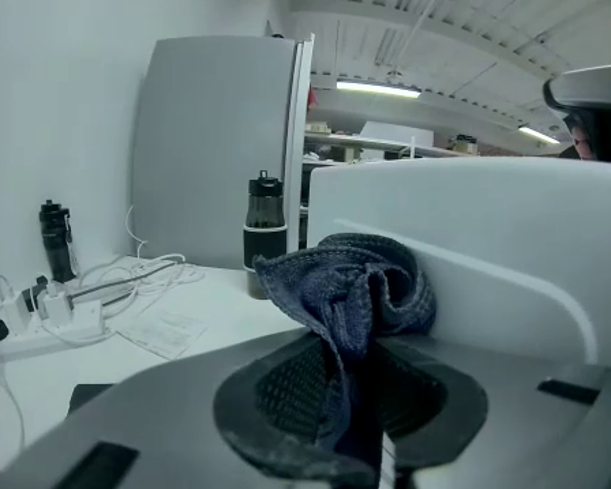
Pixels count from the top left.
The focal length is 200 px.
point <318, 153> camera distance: 3.54 meters
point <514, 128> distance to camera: 2.40 meters
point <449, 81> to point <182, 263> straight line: 3.82 meters
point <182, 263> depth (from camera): 0.61 meters
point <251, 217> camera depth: 0.42 meters
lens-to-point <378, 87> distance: 2.17 meters
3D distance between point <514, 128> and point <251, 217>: 5.10 meters
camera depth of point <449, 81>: 2.06 meters
